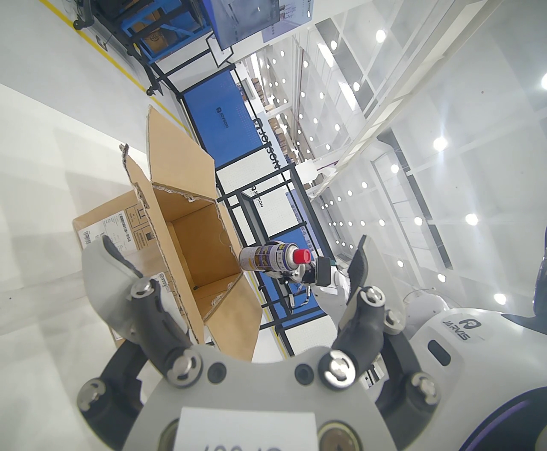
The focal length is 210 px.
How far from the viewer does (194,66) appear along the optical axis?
10.020 feet

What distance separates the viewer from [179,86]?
3309mm

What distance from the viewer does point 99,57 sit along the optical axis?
1670mm

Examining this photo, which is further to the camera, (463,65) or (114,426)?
(463,65)

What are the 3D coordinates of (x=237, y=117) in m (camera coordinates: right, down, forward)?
(-0.390, -1.843, 3.340)

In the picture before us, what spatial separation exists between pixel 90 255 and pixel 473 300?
635.3 cm

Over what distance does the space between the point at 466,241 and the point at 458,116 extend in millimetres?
2481

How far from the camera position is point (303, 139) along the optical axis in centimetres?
573.5

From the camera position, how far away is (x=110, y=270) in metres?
0.083

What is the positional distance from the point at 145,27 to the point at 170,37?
54.7 cm

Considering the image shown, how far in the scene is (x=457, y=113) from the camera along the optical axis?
3374 mm

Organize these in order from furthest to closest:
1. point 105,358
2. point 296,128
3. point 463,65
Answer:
point 296,128
point 463,65
point 105,358

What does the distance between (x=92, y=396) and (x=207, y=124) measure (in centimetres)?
390.6

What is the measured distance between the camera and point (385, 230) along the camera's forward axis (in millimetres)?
5544

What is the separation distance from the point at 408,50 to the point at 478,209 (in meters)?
3.192

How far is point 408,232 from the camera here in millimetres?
4988

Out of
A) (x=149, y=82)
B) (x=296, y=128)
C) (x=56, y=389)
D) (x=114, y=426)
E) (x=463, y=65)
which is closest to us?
(x=114, y=426)

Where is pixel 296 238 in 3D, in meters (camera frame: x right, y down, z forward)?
(0.574, 0.151, 3.333)

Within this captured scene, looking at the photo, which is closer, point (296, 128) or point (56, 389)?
point (56, 389)

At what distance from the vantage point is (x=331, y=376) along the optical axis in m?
0.055

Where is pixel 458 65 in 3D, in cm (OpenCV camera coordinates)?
(334.0, -277.1, 306.9)

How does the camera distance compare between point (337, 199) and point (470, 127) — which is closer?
point (470, 127)

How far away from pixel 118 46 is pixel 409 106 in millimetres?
5162
